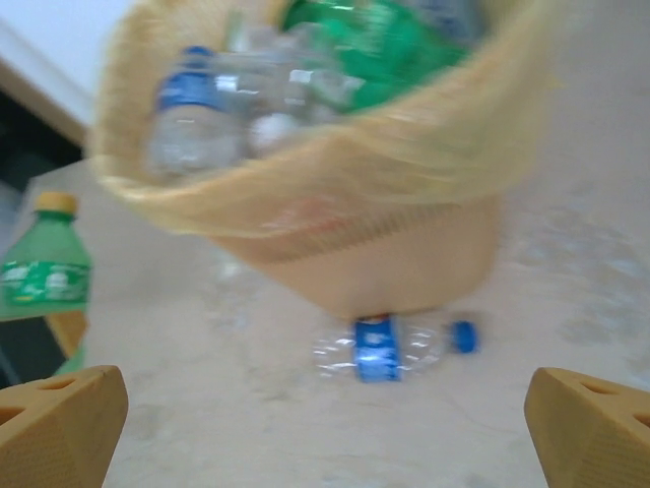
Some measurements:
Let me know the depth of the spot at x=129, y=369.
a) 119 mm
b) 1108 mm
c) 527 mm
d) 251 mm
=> c
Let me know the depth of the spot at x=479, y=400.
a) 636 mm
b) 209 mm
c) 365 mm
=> c
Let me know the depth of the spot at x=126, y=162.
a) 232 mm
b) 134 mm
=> a
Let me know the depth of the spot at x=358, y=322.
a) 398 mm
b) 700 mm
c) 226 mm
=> a
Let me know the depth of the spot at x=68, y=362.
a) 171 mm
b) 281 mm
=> b
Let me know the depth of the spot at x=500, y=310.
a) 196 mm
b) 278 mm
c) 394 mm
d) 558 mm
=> c
